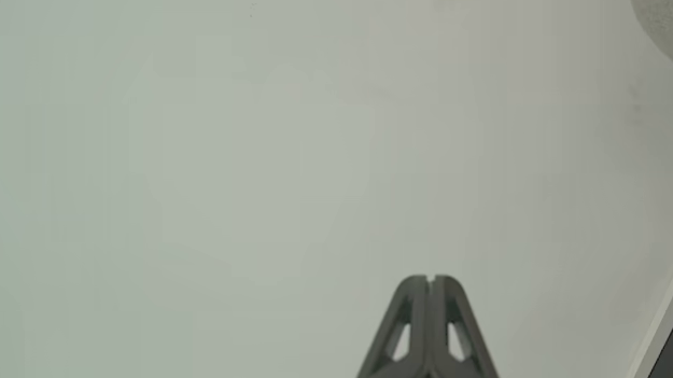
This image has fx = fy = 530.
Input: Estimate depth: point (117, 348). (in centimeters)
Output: About 68.8 centimeters
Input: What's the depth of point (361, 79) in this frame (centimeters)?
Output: About 55.3 centimeters
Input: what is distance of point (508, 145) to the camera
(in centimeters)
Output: About 55.9 centimeters
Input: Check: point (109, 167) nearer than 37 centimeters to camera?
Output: No
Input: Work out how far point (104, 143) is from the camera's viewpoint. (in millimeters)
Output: About 601 millimeters
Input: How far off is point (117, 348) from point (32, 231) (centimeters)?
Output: About 17.0 centimeters
